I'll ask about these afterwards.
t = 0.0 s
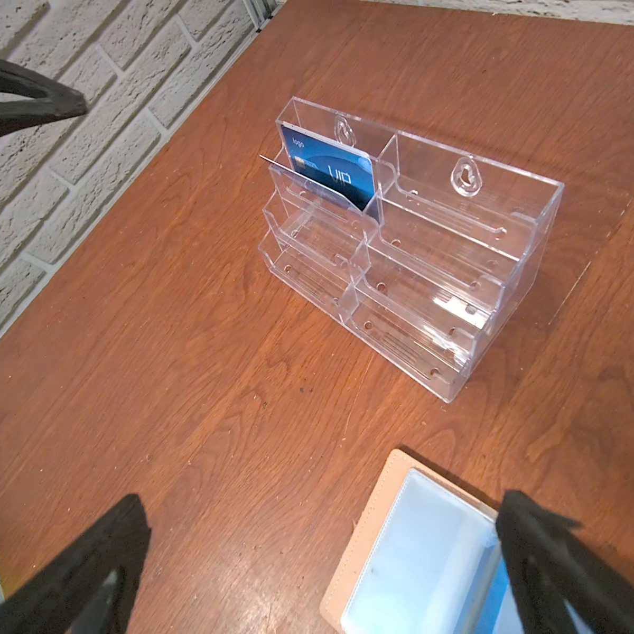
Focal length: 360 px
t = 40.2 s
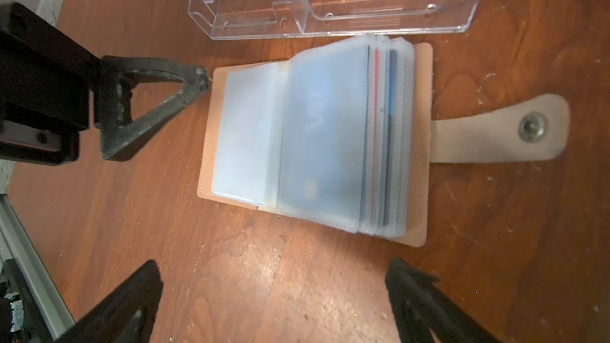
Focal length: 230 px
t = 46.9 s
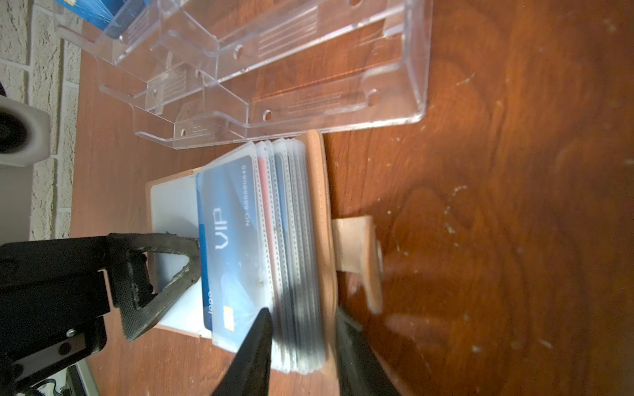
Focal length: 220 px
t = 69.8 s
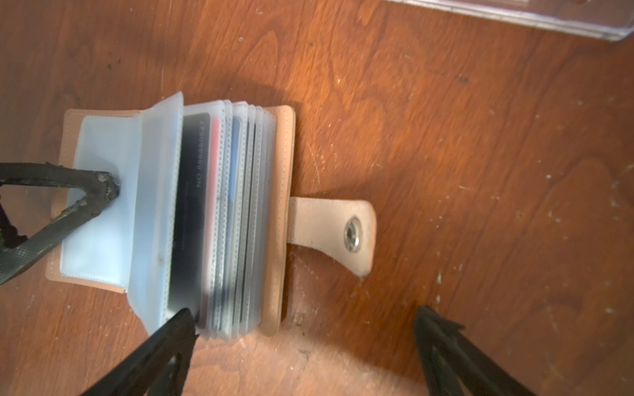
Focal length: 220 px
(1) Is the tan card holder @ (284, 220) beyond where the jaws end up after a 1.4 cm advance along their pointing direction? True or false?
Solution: true
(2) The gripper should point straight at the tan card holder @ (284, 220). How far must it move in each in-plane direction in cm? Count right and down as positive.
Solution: (-1.1, -3.1)
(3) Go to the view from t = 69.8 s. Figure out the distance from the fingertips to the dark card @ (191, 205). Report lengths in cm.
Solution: 6.7
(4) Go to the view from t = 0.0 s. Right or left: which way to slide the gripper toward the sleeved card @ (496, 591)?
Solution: right
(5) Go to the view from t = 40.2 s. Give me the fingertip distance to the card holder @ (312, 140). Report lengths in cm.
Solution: 6.6
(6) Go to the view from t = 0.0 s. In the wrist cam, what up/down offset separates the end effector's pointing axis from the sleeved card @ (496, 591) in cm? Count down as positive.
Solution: +11.5
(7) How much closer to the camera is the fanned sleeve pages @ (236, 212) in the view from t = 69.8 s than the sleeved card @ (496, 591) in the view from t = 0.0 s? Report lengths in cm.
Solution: 9.0
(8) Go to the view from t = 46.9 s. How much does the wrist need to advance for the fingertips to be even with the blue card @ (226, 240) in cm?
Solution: 1.8
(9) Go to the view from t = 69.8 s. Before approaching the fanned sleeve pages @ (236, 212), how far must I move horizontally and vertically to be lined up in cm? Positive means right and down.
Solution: (-3.0, -4.0)
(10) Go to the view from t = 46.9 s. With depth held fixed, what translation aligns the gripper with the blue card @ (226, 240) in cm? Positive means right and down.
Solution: (-3.6, -2.6)
